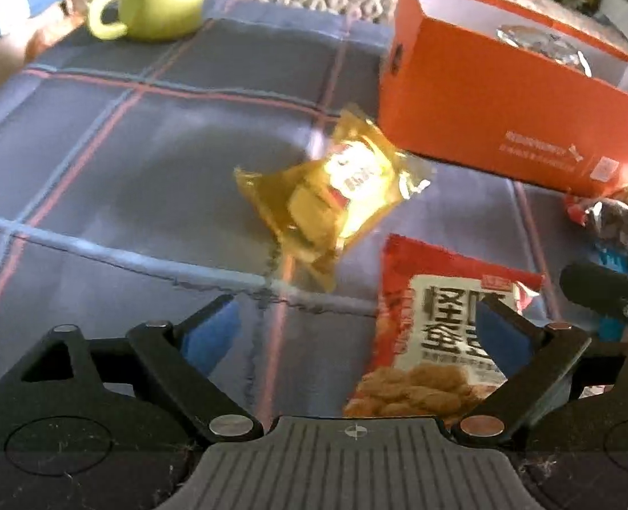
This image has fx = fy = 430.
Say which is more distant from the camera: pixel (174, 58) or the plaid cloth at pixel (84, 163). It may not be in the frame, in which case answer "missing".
pixel (174, 58)
